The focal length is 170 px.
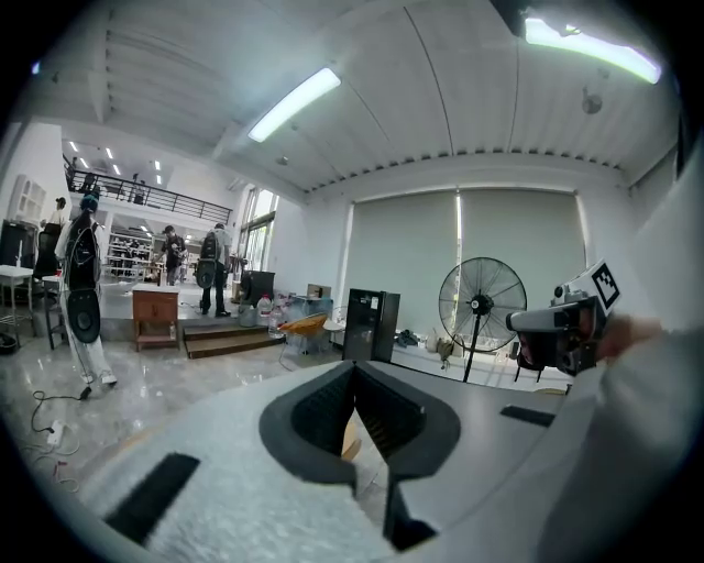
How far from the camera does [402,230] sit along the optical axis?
2418 mm

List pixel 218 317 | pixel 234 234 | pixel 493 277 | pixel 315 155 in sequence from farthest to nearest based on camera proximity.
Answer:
pixel 234 234 > pixel 218 317 > pixel 315 155 > pixel 493 277

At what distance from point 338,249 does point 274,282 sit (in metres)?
2.037

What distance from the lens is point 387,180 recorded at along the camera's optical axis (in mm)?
2302

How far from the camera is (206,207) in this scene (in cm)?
536.1

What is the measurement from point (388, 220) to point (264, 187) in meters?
2.345

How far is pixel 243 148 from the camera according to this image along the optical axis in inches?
73.29

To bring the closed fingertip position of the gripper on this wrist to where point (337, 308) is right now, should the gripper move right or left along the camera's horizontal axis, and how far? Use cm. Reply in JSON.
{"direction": "left", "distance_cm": 25.5}

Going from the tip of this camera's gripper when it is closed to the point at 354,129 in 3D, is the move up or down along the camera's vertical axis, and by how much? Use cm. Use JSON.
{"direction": "up", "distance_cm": 186.1}

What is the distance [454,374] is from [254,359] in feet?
8.228

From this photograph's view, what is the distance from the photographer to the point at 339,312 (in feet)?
9.389

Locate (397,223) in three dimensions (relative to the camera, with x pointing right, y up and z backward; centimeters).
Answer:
(72.1, 88.2, -246.7)

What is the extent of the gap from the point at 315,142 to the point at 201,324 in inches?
123.28

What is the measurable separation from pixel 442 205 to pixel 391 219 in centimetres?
81.5

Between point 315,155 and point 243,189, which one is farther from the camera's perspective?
point 243,189

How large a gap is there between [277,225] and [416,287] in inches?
145.43

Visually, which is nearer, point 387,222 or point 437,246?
point 437,246

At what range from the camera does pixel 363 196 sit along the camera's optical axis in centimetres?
268.9

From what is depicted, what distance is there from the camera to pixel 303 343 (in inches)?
90.47

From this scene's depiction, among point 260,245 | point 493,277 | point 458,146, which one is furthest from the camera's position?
point 260,245

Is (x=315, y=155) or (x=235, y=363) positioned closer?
(x=235, y=363)

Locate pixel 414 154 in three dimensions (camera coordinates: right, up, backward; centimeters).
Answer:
(85.8, 172.4, -187.4)

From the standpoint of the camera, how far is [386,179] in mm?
2290

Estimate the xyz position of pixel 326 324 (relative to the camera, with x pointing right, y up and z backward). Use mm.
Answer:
(-372, -663, -2386)

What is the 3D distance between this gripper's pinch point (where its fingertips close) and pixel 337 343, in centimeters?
279.1

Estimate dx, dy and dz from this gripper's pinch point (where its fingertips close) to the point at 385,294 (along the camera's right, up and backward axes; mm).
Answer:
(304, -76, -1387)

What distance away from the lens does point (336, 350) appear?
8.568ft
